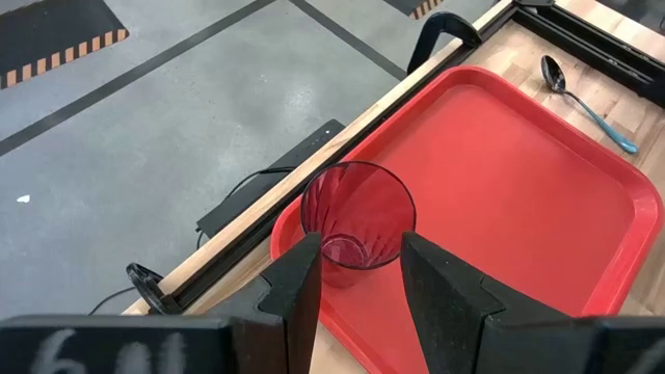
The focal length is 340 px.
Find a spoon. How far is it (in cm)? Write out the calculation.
Position in the image: (553, 73)
Endpoints: (541, 63), (628, 153)
Size in the image = √((628 - 541)² + (153 - 63)²) = 125 px
True size ≈ 19.6 cm
Distance = focal length × true size / size in the image = 340 × 19.6 / 125 = 53.3 cm
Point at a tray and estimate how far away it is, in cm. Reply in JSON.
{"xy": [536, 206], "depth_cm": 46.1}
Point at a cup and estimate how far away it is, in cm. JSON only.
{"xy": [338, 195], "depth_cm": 31.8}
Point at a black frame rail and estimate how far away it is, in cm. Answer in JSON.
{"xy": [606, 53], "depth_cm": 59.4}
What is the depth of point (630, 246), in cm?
43.1
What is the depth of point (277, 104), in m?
1.616
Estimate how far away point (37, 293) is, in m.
1.182
